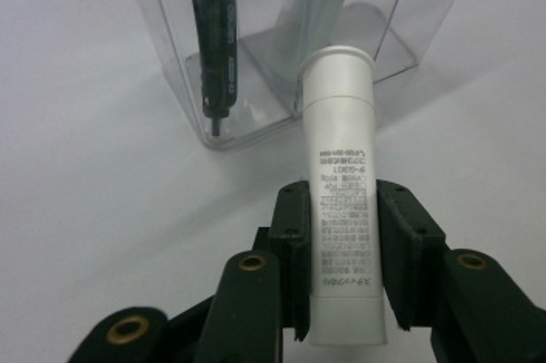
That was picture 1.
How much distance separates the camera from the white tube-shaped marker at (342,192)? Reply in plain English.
That's 8.0 centimetres.
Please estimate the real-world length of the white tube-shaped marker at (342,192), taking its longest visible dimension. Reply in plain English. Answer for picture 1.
Around 7.4 centimetres, longest side.
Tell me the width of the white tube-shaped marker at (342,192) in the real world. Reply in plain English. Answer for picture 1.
Just about 1.6 centimetres.
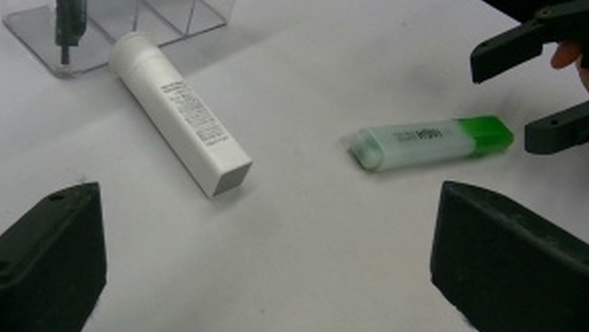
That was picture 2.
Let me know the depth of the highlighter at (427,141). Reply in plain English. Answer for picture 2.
24.3 centimetres, roughly.
